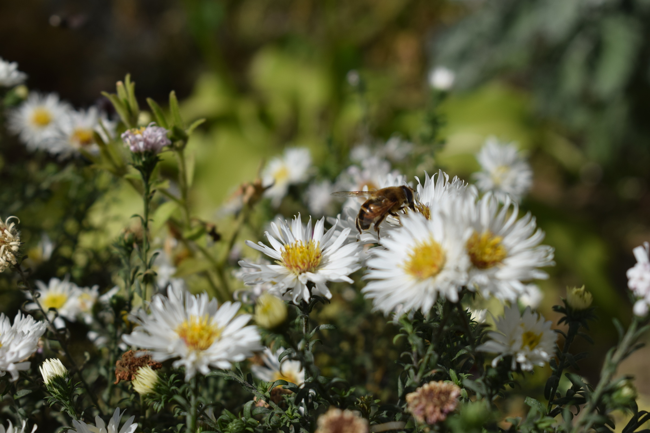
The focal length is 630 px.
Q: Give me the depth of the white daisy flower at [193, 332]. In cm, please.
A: The white daisy flower at [193, 332] is at a depth of 13.0cm.
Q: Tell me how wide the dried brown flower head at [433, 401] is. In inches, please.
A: The dried brown flower head at [433, 401] is approximately 0.4in in width.
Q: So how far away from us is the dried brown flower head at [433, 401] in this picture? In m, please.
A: Seen from the camera, the dried brown flower head at [433, 401] lies at a depth of 0.123m.
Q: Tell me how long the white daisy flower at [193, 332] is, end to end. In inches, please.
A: In real life, the white daisy flower at [193, 332] is about 1.0in long.
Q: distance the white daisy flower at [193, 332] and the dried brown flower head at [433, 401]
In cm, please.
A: distance from the white daisy flower at [193, 332] to the dried brown flower head at [433, 401] is roughly 5.0cm
